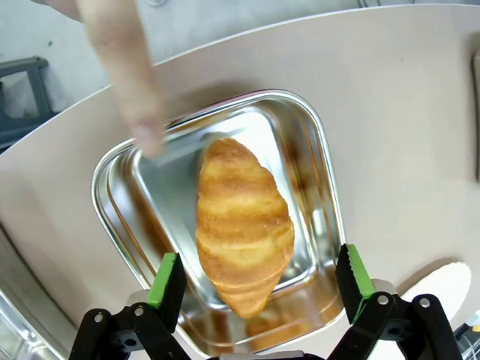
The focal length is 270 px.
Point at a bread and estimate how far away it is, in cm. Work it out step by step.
Position in the image: (243, 224)
Edge pixels: (196, 226), (294, 231)
Size in the image = √((294 - 196)² + (231 - 226)²) = 98 px
True size ≈ 5.8 cm
Depth = focal length · true size / size in the image = 270 · 5.8 / 98 = 16.0 cm
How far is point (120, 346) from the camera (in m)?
0.089
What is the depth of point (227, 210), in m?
0.147
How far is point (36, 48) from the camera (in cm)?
83.7
